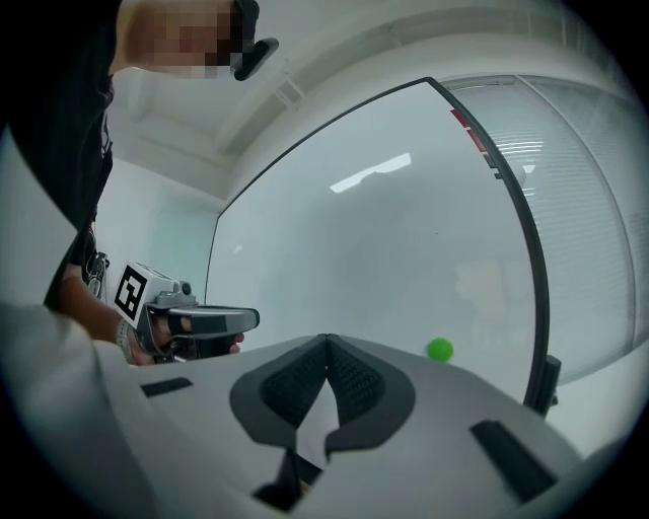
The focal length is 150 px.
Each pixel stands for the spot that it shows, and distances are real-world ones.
**If I drew a straight line from the spot at pixel column 366, row 143 to the spot at pixel column 318, row 145, how long would it be? A rough figure will do. Tell me briefly.**
Roughly 16 cm in a straight line.

**If I drew a straight line from the spot at pixel column 256, row 262 to the spot at pixel column 349, row 325, how long would it be? A rough figure will do. Tell me briefly.**
Roughly 33 cm in a straight line.

**If I drew a straight line from the spot at pixel column 416, row 359 to the spot at pixel column 344, row 158, how long would it be? A rough figure will do. Tell me briefly.**
Roughly 36 cm in a straight line.

**What's the distance from my viewpoint to the spot at pixel column 366, row 143? A rough figure will do. Tell me briefly.**
About 27 cm from the camera.

**Which of the spot at pixel column 416, row 359 and the spot at pixel column 318, row 145 is at the front, depth-wise? Tell me briefly.**
The spot at pixel column 416, row 359 is in front.

